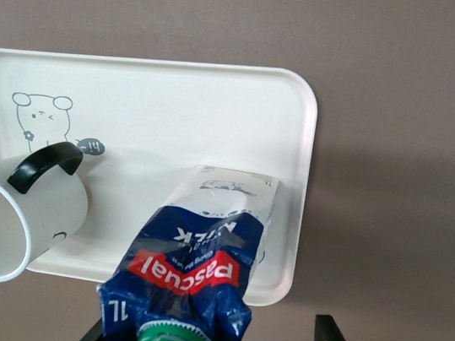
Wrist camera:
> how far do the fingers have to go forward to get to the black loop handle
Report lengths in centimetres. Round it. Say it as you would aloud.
eleven centimetres
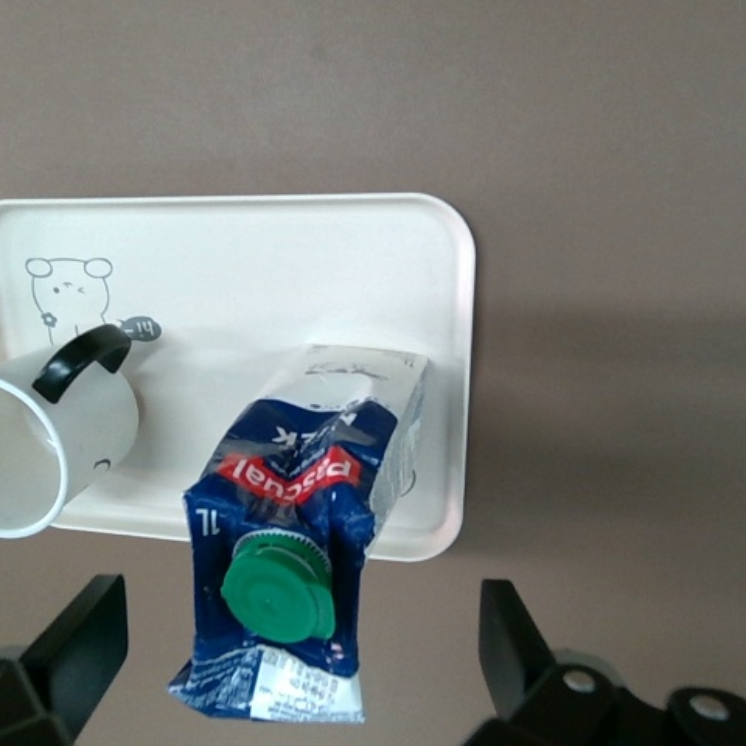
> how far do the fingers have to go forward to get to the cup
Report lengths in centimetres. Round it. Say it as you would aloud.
twenty-one centimetres
